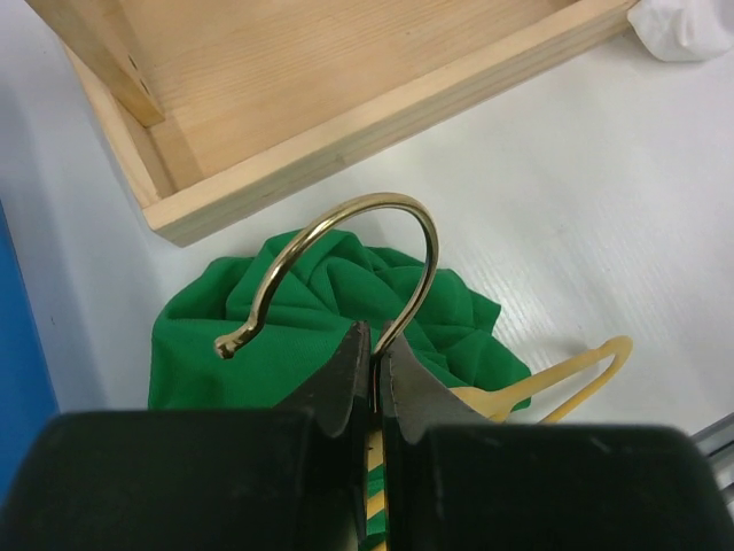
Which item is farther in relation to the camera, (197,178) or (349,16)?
(349,16)

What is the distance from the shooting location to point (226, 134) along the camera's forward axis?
1.094 feet

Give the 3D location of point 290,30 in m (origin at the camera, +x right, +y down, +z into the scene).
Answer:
(-0.064, -0.192, 0.348)

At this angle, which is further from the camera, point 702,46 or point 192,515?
point 702,46

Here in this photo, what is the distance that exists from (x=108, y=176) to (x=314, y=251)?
18.0 centimetres

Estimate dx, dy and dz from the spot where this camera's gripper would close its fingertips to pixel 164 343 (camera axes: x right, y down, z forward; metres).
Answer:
(-0.117, 0.019, 0.100)

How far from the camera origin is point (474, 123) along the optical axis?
34.7 cm

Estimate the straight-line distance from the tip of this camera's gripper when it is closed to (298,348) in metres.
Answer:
0.107

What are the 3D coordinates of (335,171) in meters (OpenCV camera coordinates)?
(-0.028, -0.078, 0.333)

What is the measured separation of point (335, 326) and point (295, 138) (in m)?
0.125

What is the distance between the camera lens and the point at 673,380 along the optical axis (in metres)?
0.322

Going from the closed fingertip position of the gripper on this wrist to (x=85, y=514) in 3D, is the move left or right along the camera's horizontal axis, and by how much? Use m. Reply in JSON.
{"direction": "left", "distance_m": 0.020}

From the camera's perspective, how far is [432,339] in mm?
286

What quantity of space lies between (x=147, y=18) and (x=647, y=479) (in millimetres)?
426

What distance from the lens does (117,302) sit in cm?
31.5

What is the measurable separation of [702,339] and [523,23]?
28.0 centimetres

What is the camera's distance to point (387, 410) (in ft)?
0.260

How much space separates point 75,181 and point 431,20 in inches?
11.81

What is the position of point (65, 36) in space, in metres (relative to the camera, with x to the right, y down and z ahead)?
(-0.162, -0.126, 0.234)

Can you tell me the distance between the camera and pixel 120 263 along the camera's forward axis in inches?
12.59

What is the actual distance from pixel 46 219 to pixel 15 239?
0.025 metres

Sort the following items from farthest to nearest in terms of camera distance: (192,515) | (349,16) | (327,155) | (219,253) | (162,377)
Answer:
1. (349,16)
2. (219,253)
3. (327,155)
4. (162,377)
5. (192,515)

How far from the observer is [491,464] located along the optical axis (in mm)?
31

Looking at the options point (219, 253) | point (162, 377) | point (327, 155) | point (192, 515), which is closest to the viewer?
point (192, 515)

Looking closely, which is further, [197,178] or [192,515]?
[197,178]

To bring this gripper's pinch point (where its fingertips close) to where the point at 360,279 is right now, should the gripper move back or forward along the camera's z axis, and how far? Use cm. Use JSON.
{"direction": "forward", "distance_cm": 12.3}

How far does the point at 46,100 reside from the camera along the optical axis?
0.337m
